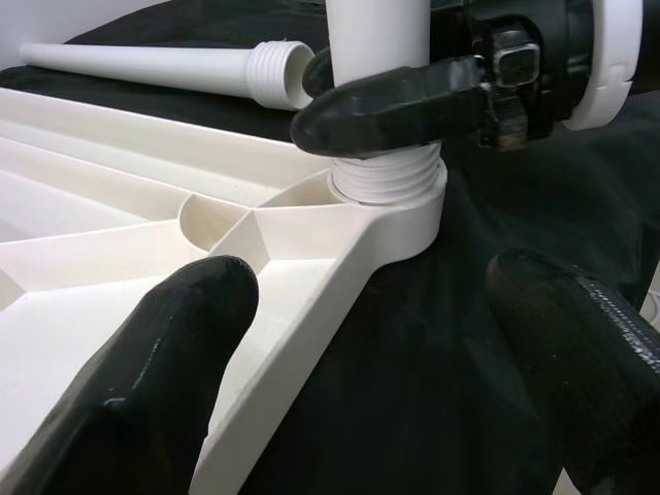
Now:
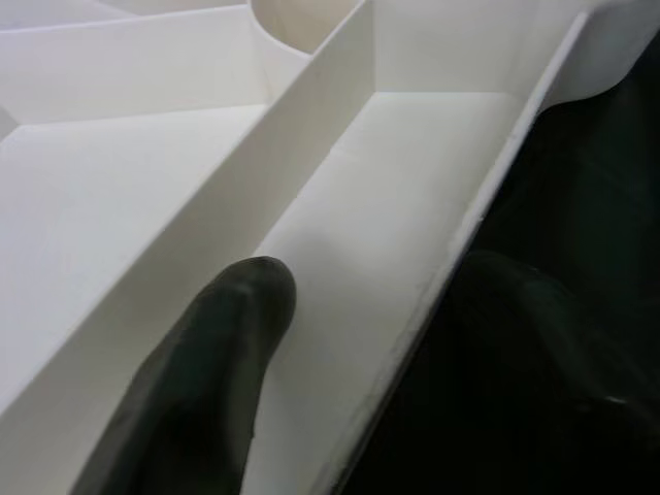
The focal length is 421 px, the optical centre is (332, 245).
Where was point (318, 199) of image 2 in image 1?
hidden
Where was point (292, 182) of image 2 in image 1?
hidden
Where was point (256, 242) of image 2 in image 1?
hidden
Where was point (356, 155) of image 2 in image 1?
hidden
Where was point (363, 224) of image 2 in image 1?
hidden
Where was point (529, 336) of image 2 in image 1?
on the gripper
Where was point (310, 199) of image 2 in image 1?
hidden
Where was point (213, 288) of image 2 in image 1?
on the gripper
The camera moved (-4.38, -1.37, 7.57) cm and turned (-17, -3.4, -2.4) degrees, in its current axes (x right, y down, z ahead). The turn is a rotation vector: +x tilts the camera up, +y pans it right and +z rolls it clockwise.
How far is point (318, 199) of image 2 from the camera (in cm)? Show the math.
Same point in image 1: hidden, so can't triangulate
Depth: about 13.9 cm
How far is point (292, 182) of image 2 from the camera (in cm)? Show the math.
Same point in image 1: hidden, so can't triangulate
Depth: about 13.9 cm
